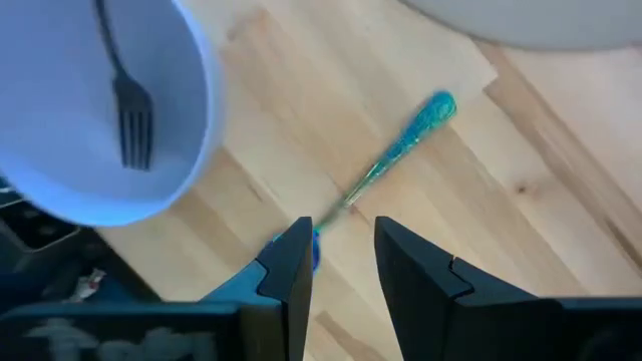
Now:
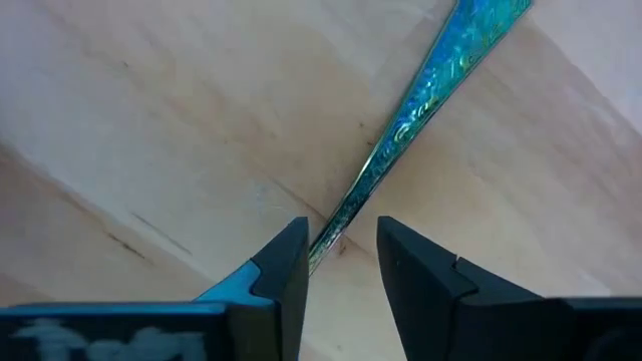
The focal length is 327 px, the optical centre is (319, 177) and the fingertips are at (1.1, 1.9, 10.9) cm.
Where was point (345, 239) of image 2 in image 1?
[354, 207]
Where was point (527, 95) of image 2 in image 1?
[446, 157]
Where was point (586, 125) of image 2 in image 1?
[473, 175]
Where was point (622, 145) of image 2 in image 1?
[490, 187]
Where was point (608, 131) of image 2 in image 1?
[483, 179]
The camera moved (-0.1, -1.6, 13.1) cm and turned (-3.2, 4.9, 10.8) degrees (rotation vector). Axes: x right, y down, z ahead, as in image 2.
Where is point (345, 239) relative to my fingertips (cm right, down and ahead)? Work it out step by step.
Same point in image 1: (354, 207)
Lens distortion: small
With the camera's turn undone = (354, 207) rotated by (3.2, -4.9, -10.8) degrees = (329, 184)
Disparity in y = 184 - 239 = -55 px
Pixels from centre = 184 - 177 = 7 px
Depth = (focal length * move down - pixels from centre * move ahead) / disparity = (327 * (-1.6) - 7 * 13.1) / (-55) = (-523.2 - 91.7) / (-55) = -614.9 / (-55) = 11.2 cm
Right of the camera = (x - centre x) * depth / focal length = (345 - 319) * 11.2 / 327 = 0.9 cm
Down from the camera = (y - centre y) * depth / focal length = (239 - 177) * 11.2 / 327 = 2.1 cm
Offset = (right, down, depth) - fingertips = (0.9, 2.1, 11.2) - (1.1, 1.9, 10.9) = (-0.2, 0.2, 0.3) cm
Would closing now pinch that exact spot? yes
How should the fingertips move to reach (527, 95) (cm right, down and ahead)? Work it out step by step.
Same point in image 1: (446, 157)
Lens distortion: small
With the camera's turn undone = (446, 157) rotated by (3.2, -4.9, -10.8) degrees = (408, 119)
Disparity in x = 408 - 527 = -119 px
Pixels from centre = 408 - 319 = 89 px
Depth = (focal length * move right - pixels from centre * move ahead) / disparity = (327 * (-0.1) - 89 * 13.1) / (-119) = (-32.7 - 1165.9) / (-119) = -1198.6 / (-119) = 10.1 cm
Right of the camera = (x - centre x) * depth / focal length = (527 - 319) * 10.1 / 327 = 6.4 cm
Down from the camera = (y - centre y) * depth / focal length = (95 - 177) * 10.1 / 327 = -2.5 cm
Offset = (right, down, depth) - fingertips = (6.4, -2.5, 10.1) - (1.1, 1.9, 10.9) = (5.3, -4.4, -0.8) cm
Would closing now pinch that exact spot? no
